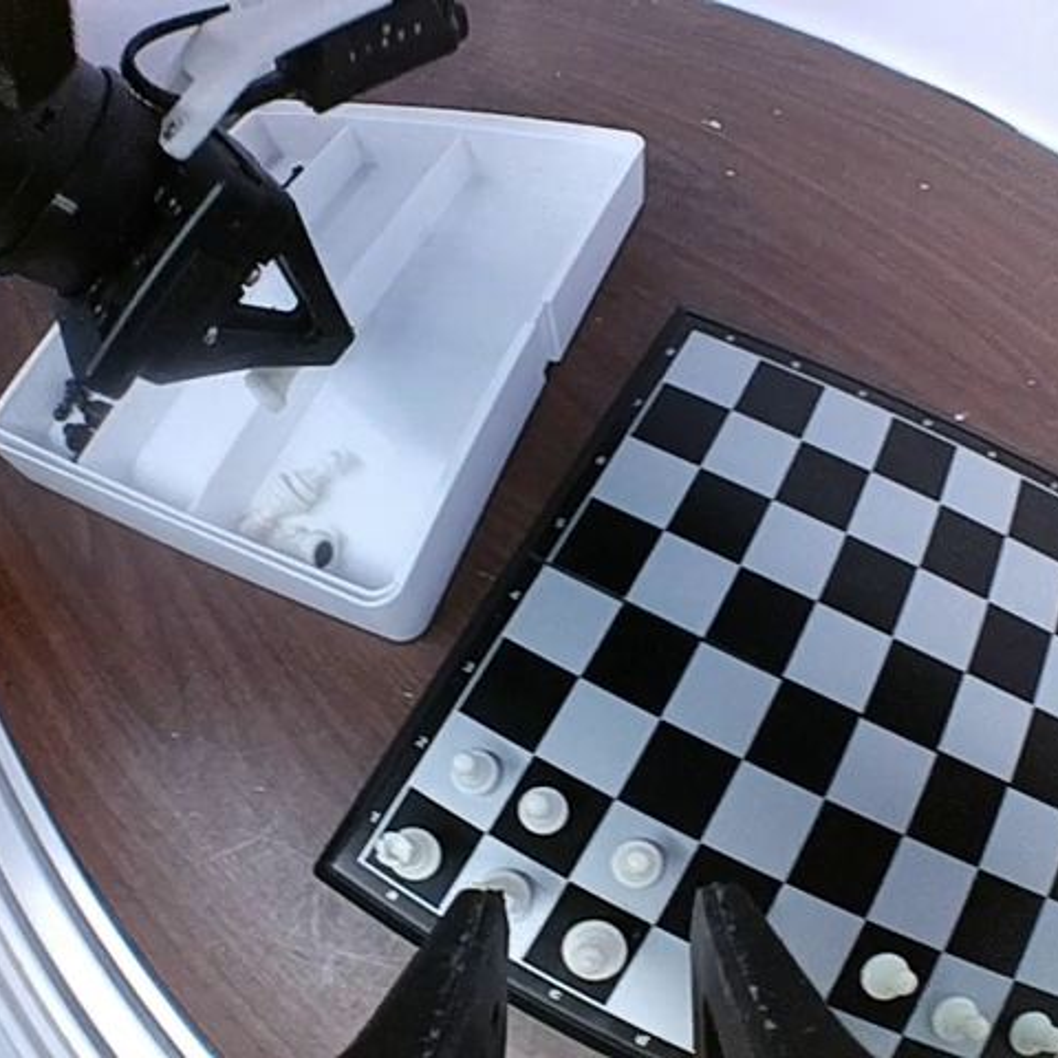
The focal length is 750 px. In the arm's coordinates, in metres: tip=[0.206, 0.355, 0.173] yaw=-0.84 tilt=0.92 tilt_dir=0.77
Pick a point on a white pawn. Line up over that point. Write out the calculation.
White pawn: at (1034, 1026)
Where the gripper would land: (627, 912)
Gap right in the picture: about 0.139 m
Gap up in the picture: about -0.059 m
Picture right, in the arm's axes = (cos(yaw), sin(yaw)) = (cos(-0.84), sin(-0.84)) = (0.667, -0.745)
Picture up, in the arm's axes = (-sin(yaw), cos(yaw)) = (0.745, 0.667)
Move = gap right * picture right + gap up * picture up = 0.139 * (0.667, -0.745) + (-0.059) * (0.745, 0.667) = (0.049, -0.143) m
New position = tip + move = (0.206, 0.355) + (0.049, -0.143) = (0.255, 0.212) m
Length of the move = sqrt(0.049^2 + (-0.143)^2) = 0.151 m
Already lined up (within 0.02 m)? 0.151 >= 0.02, so no
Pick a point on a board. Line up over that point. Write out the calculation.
Board: at (814, 644)
Where the gripper would land: (627, 912)
Gap right in the picture: about 0.069 m
Gap up in the picture: about 0.089 m
Picture right, in the arm's axes = (cos(yaw), sin(yaw)) = (cos(-0.84), sin(-0.84)) = (0.667, -0.745)
Picture up, in the arm's axes = (-sin(yaw), cos(yaw)) = (0.745, 0.667)
Move = gap right * picture right + gap up * picture up = 0.069 * (0.667, -0.745) + 0.089 * (0.745, 0.667) = (0.112, 0.008) m
New position = tip + move = (0.206, 0.355) + (0.112, 0.008) = (0.318, 0.363) m
Length of the move = sqrt(0.112^2 + 0.008^2) = 0.112 m
Already lined up (within 0.02 m)? 0.112 >= 0.02, so no
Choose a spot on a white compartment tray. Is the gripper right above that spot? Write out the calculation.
White compartment tray: at (468, 230)
Where the gripper would land: (627, 912)
Gap right in the picture: about -0.075 m
Gap up in the picture: about 0.331 m
Picture right, in the arm's axes = (cos(yaw), sin(yaw)) = (cos(-0.84), sin(-0.84)) = (0.667, -0.745)
Picture up, in the arm's axes = (-sin(yaw), cos(yaw)) = (0.745, 0.667)
Move = gap right * picture right + gap up * picture up = -0.075 * (0.667, -0.745) + 0.331 * (0.745, 0.667) = (0.197, 0.277) m
New position = tip + move = (0.206, 0.355) + (0.197, 0.277) = (0.403, 0.632) m
Length of the move = sqrt(0.197^2 + 0.277^2) = 0.340 m
Lined up (within 0.02 m)? 0.340 >= 0.02, so no
